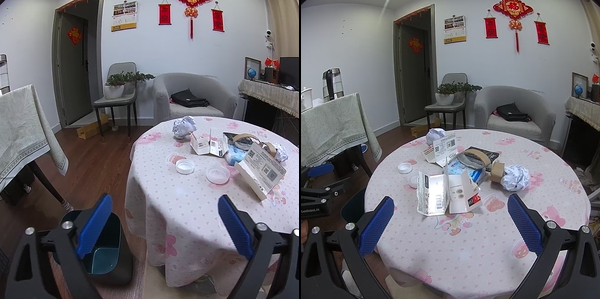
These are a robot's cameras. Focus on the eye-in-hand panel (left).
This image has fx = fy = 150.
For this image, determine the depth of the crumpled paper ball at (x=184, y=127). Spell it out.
Thirty-one centimetres
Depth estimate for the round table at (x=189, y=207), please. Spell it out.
Seventeen centimetres
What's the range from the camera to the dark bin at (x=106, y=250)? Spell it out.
Fifty-six centimetres
